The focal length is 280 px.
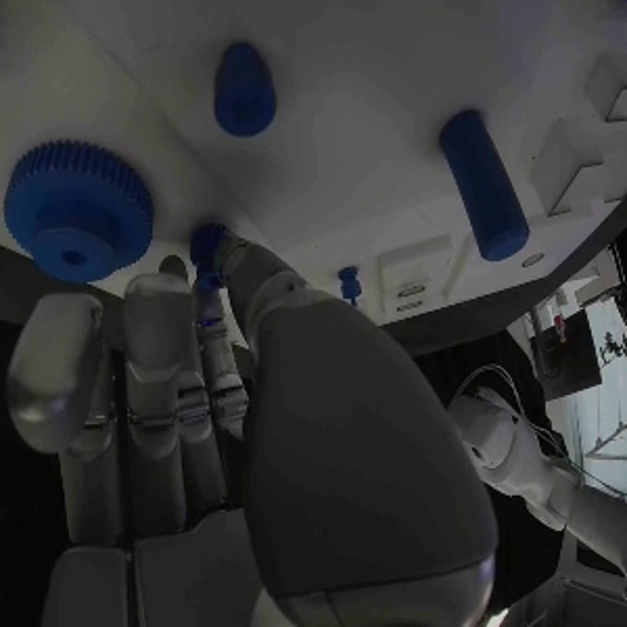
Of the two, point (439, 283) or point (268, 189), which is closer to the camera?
point (268, 189)

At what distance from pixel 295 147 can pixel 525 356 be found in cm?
163.3

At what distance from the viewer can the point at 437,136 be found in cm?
8.5

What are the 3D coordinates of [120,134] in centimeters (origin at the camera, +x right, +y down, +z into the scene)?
(-6.1, -4.8, 7.0)

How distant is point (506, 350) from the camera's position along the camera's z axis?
1.252 metres

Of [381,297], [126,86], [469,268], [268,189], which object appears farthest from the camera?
[381,297]

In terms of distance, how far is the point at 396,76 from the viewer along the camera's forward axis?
0.216 ft

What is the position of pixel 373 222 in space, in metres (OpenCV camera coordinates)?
(0.032, -0.039, 0.147)

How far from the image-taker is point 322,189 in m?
0.104

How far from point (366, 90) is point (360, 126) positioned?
1.1cm

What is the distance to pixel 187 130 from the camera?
66 millimetres

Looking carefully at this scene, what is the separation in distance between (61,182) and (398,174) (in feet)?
0.387

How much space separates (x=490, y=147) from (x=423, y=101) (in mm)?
24

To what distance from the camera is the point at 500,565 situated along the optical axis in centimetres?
89.4

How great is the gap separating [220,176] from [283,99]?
0.102 ft

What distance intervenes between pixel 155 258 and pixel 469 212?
140 millimetres

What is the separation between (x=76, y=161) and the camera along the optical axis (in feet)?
0.210

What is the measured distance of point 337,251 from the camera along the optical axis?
16.9cm

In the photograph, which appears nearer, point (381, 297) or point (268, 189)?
point (268, 189)

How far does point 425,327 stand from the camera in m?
0.411

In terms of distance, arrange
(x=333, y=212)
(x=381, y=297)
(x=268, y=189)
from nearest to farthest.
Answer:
1. (x=268, y=189)
2. (x=333, y=212)
3. (x=381, y=297)

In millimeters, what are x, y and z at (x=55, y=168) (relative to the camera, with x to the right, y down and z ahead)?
(-79, -39, 60)
